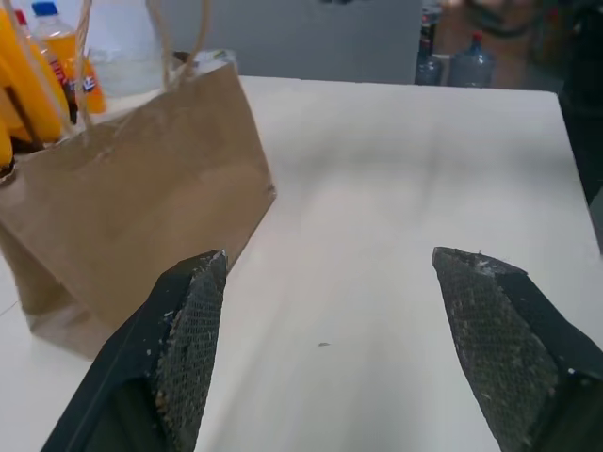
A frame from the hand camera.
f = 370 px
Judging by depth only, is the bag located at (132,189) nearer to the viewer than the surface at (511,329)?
No.
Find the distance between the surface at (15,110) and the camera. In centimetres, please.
41.0 cm.
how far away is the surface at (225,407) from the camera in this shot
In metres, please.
0.199 m.
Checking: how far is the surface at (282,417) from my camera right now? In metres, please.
0.193 m.
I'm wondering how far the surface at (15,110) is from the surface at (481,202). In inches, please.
19.7 in.
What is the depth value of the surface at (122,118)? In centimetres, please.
22.2 cm.
